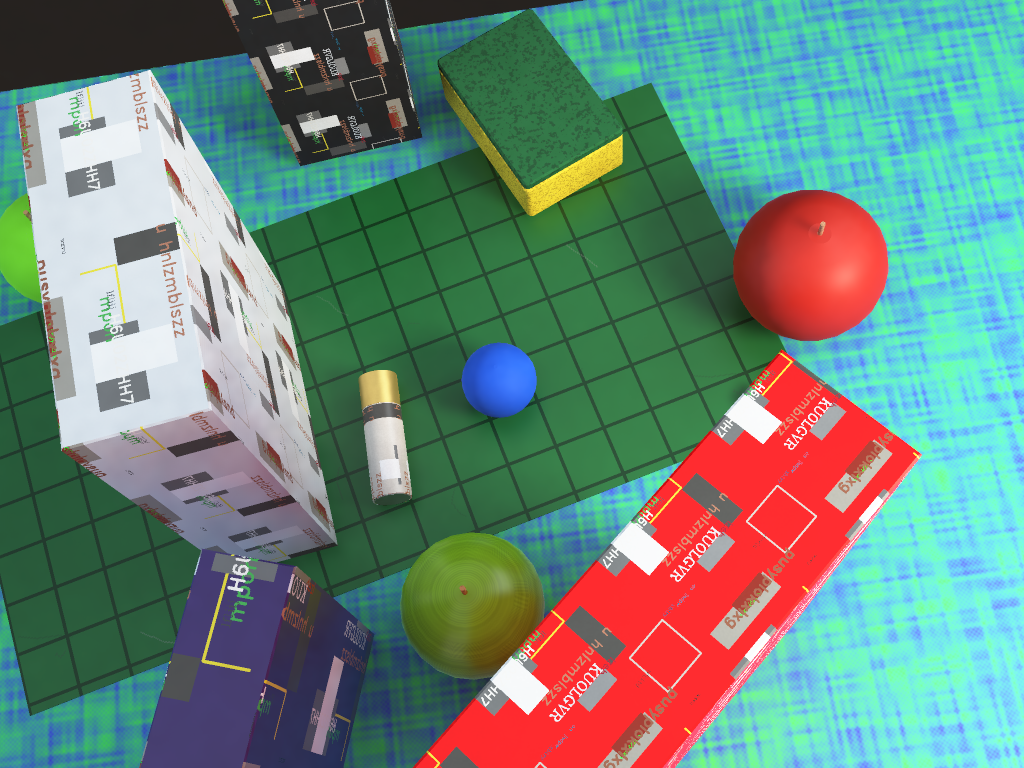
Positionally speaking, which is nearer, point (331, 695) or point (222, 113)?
point (331, 695)

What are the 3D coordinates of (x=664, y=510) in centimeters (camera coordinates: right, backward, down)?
(4.5, -36.7, 3.7)

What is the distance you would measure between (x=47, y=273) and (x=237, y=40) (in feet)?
2.588

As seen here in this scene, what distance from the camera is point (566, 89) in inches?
27.73

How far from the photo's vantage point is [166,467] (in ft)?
1.636

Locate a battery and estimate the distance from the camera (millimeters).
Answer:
[385,438], 659 millimeters

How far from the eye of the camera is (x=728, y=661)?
35.1 cm

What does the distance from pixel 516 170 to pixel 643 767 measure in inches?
16.25

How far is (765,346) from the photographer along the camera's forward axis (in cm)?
68.2

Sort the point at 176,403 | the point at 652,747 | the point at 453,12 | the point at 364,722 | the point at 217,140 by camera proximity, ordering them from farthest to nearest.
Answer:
the point at 453,12 → the point at 217,140 → the point at 364,722 → the point at 176,403 → the point at 652,747

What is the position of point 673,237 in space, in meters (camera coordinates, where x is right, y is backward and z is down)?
(0.091, -0.709, -0.083)

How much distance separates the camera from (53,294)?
0.480 m

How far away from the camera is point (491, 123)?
2.299 ft

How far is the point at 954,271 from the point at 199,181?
40.5 centimetres

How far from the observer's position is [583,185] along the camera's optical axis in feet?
2.368

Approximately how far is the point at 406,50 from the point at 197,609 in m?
0.410

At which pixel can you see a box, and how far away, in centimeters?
[167,327], 47.1 centimeters

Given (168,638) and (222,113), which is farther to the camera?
(222,113)

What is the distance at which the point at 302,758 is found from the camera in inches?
21.41
